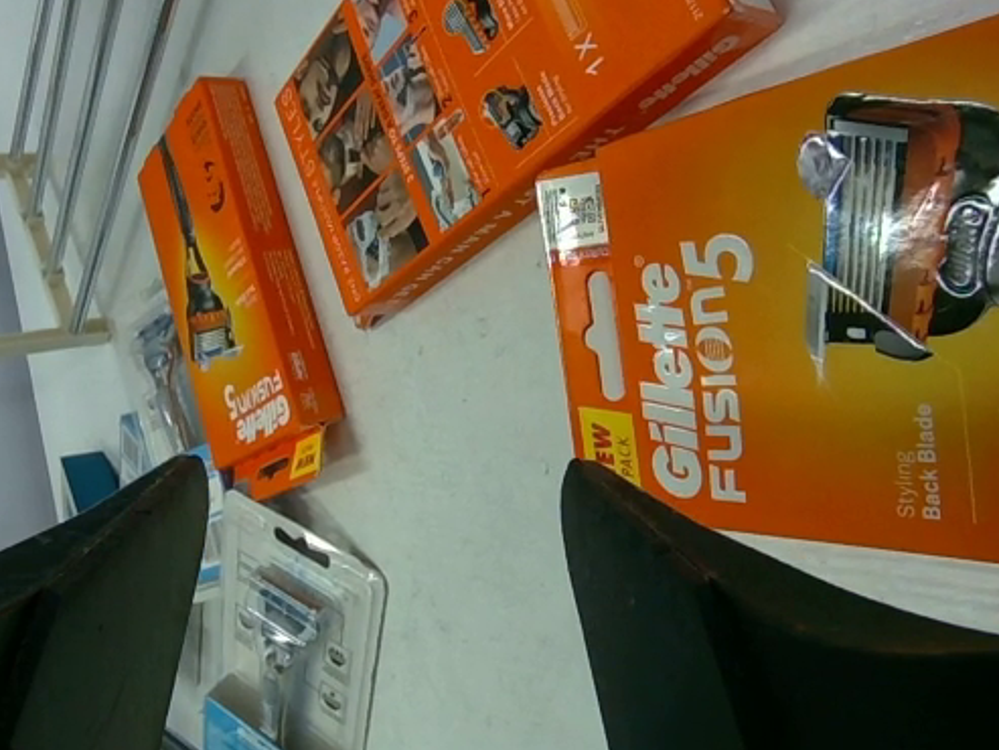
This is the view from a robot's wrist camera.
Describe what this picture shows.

Two dark gripper fingers reach over a pale surface with several orange Gillette boxes and some razors in clear packaging on it.

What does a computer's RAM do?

RAM temporarily holds the data and programs that the computer is currently using.

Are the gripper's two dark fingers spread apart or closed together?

The gripper's fingers are spread apart.

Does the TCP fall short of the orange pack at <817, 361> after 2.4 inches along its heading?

Nope.

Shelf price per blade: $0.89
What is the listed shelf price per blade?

$0.89 per blade

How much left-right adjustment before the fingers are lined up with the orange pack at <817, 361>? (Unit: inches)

3.8 inches to the right.

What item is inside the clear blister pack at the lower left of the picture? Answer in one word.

Razor

